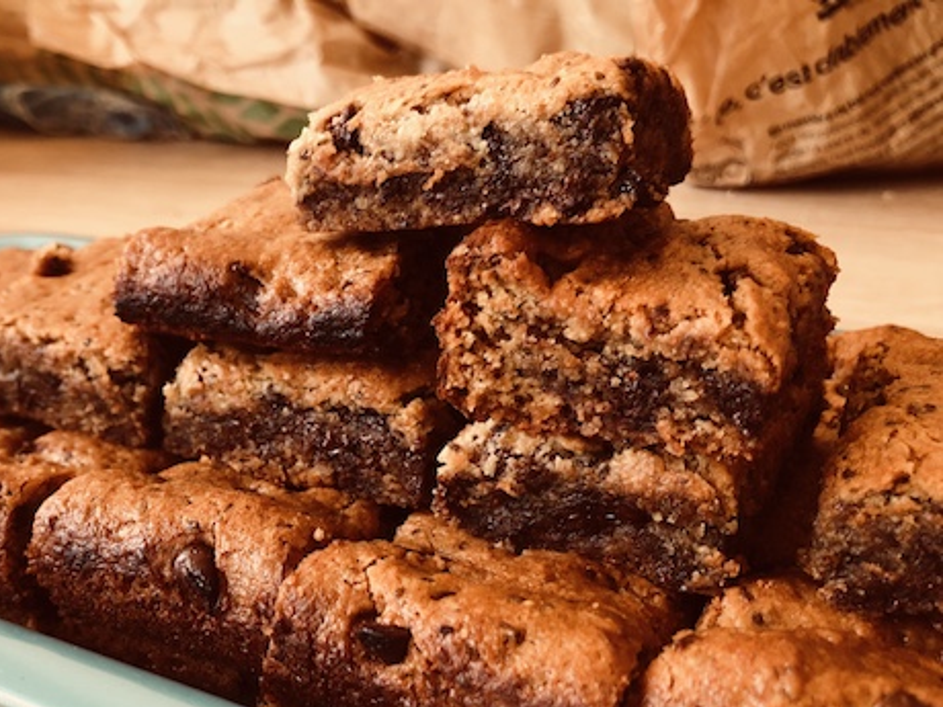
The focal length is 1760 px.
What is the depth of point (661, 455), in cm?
23.9
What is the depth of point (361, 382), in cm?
25.9
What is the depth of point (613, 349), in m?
0.23
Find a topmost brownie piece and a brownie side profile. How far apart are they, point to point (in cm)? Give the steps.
Topmost brownie piece: at (495, 146), depth ≈ 23.8 cm
Brownie side profile: at (466, 660), depth ≈ 22.9 cm
Offset in the image plane ≈ 6.9 cm
Depth offset = 23.8 − 22.9 = 0.9 cm
Distance = √(offset in the image plane² + depth offset²) = √(6.9² + 0.9²) = 7.0 cm
